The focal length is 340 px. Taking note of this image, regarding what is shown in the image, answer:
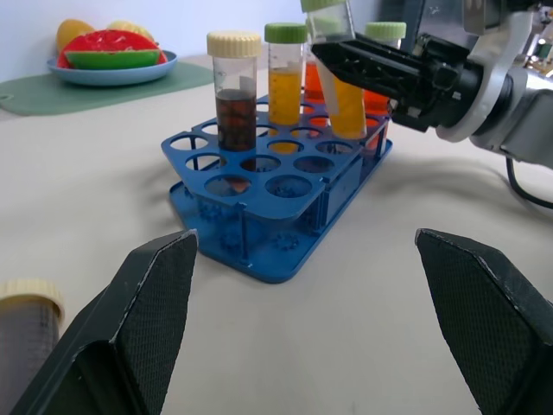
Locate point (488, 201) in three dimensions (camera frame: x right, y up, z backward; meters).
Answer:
(0.177, 0.005, -0.284)

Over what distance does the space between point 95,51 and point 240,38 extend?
0.382m

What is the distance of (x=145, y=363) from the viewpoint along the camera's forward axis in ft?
0.215

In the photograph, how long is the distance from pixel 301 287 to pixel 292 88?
0.551ft

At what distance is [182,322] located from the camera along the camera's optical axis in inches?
3.46

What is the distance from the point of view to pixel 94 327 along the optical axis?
0.059 m

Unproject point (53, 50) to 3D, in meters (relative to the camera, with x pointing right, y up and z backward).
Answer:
(-0.384, 0.270, -0.576)

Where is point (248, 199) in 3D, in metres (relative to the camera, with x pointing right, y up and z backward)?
(-0.017, 0.005, -0.197)

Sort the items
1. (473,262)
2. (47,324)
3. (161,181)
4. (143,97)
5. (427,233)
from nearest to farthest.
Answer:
(473,262) → (427,233) → (47,324) → (161,181) → (143,97)

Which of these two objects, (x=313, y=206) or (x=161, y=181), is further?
(x=161, y=181)

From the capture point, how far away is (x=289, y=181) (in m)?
0.220

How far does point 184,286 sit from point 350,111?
21.9cm

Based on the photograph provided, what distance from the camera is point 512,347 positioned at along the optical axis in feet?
0.206

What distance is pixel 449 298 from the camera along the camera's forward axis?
0.279ft

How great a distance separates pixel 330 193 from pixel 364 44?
0.105 m

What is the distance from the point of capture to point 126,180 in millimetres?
295

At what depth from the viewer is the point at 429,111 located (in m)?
0.247

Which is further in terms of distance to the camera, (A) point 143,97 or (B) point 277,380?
(A) point 143,97

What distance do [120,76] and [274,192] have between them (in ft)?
1.323

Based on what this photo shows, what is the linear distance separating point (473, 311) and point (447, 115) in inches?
8.27

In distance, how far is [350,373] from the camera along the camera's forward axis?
0.155 meters

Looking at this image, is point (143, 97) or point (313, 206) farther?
point (143, 97)

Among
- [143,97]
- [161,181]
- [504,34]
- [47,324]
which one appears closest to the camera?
[47,324]
